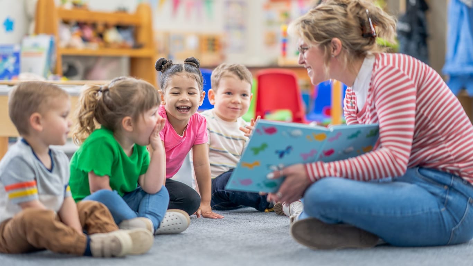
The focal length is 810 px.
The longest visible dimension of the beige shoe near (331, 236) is 0.8 ft.
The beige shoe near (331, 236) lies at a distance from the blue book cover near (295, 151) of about 0.8 ft.
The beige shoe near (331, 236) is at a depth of 7.2 ft.
